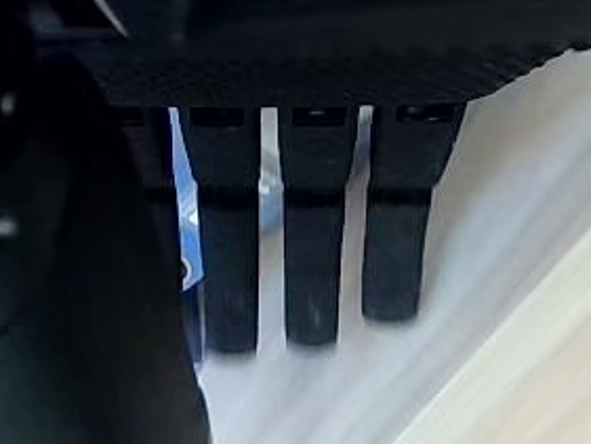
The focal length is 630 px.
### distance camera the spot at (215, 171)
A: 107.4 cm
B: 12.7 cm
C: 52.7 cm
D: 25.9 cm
B

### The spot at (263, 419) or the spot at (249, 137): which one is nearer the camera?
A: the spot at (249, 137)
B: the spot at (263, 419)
A

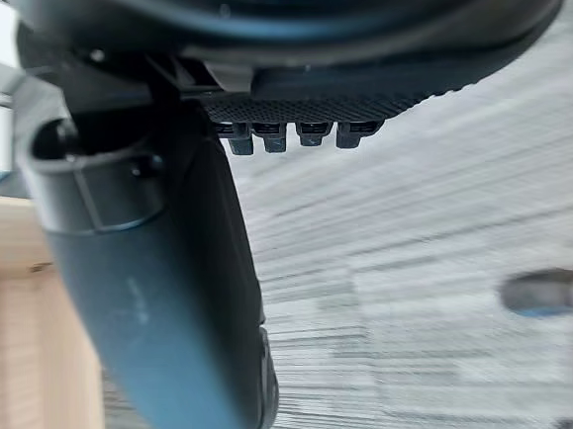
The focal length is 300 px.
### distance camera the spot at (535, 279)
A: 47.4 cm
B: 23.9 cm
A

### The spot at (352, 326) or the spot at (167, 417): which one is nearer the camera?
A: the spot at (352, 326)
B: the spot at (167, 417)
B

